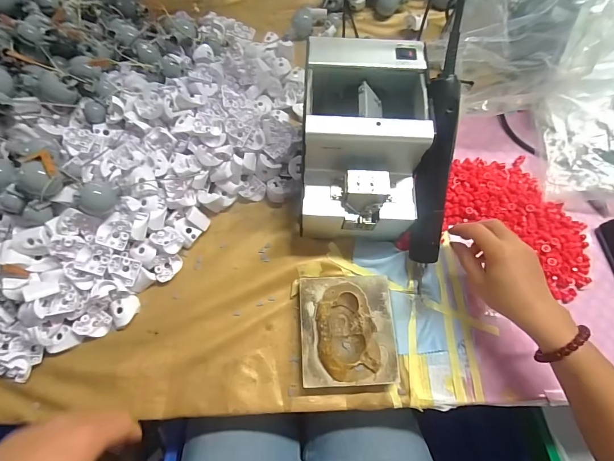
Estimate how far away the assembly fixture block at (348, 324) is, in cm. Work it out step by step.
Opposite edges: (348, 276), (348, 387)
True size ~ 12.5 cm
Size in pixels = 387 - 276 = 111 px
Focal length ~ 330 px
Depth = focal length * true size / size in pixels = 330 * 12.5 / 111 = 37.2 cm
